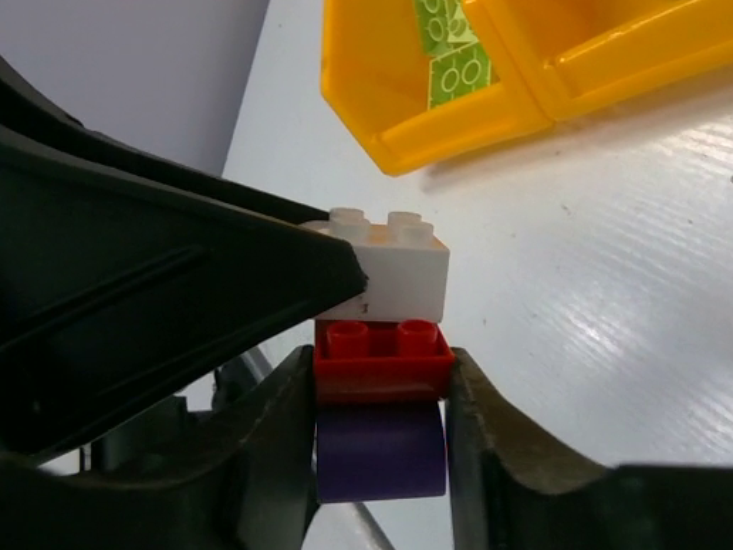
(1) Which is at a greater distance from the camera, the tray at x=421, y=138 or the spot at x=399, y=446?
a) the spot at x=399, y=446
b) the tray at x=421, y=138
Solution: b
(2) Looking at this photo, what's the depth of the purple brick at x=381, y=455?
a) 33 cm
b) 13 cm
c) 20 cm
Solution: b
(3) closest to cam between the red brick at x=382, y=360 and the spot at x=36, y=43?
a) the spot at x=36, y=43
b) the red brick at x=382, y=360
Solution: b
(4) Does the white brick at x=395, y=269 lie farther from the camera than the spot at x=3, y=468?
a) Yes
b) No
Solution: a
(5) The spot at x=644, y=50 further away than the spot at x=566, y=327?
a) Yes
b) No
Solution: b
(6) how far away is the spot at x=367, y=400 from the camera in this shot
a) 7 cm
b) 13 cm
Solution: b
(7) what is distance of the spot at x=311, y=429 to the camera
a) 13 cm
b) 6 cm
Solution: a
